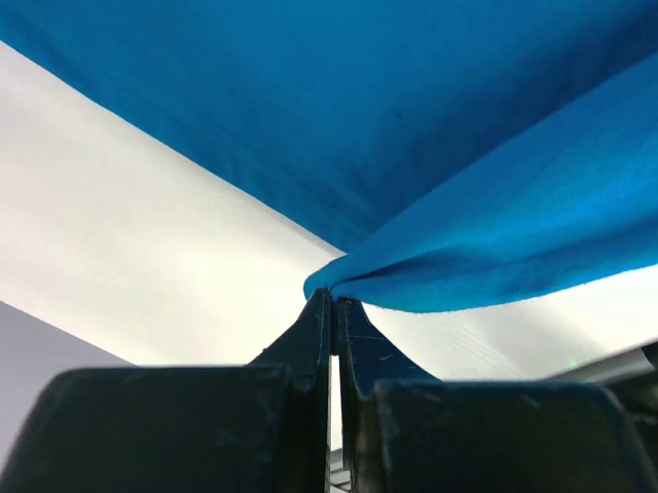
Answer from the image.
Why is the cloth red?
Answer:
The cloth is actually blue, not red.
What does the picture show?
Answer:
A dark gripper pinches a piece of blue cloth above a white surface.
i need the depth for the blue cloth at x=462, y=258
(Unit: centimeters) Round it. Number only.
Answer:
17
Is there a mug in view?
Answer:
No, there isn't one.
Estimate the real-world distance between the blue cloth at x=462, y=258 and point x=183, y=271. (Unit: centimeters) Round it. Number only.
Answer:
17
